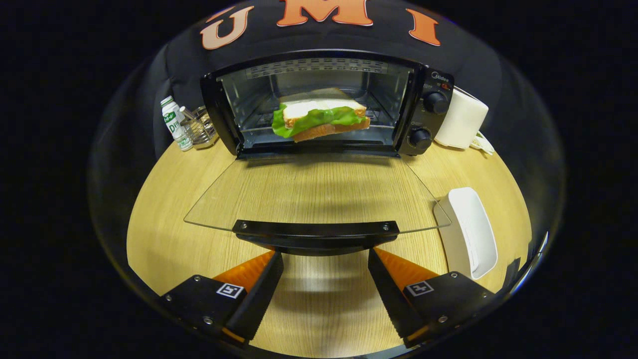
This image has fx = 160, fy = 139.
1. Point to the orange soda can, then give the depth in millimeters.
I don't see the orange soda can anywhere in the frame.
